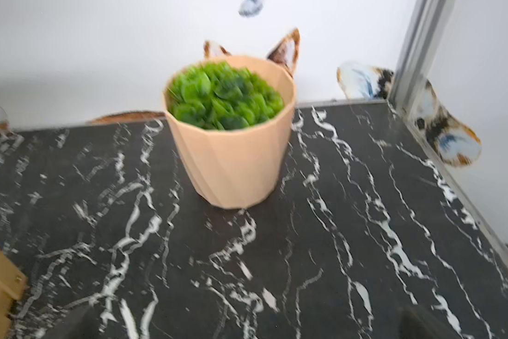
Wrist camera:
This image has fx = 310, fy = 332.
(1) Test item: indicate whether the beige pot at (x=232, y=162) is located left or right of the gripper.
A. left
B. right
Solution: A. left
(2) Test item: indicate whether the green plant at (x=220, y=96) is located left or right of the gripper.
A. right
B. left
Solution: B. left
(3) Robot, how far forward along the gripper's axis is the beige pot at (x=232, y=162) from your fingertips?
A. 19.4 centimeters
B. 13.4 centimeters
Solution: A. 19.4 centimeters
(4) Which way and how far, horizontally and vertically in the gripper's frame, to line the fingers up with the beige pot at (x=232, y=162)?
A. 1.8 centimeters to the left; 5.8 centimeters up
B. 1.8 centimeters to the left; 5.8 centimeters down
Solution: B. 1.8 centimeters to the left; 5.8 centimeters down
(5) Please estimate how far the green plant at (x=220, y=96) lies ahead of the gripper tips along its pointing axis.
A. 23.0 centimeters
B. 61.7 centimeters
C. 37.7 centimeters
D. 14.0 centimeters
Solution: A. 23.0 centimeters
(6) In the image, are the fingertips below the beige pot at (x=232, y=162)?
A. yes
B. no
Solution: A. yes
